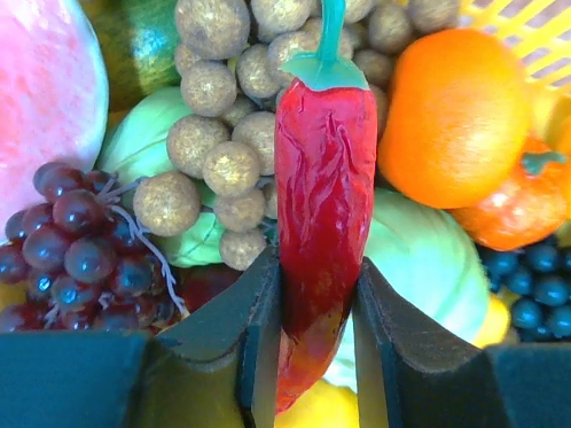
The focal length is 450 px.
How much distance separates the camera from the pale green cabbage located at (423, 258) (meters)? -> 0.19 meters
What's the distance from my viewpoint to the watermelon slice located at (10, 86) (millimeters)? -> 185 millimeters
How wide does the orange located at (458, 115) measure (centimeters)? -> 6 centimeters
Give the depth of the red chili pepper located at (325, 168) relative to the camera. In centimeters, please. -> 10 centimeters
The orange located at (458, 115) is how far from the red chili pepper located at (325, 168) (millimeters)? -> 87 millimeters
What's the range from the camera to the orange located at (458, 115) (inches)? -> 7 inches
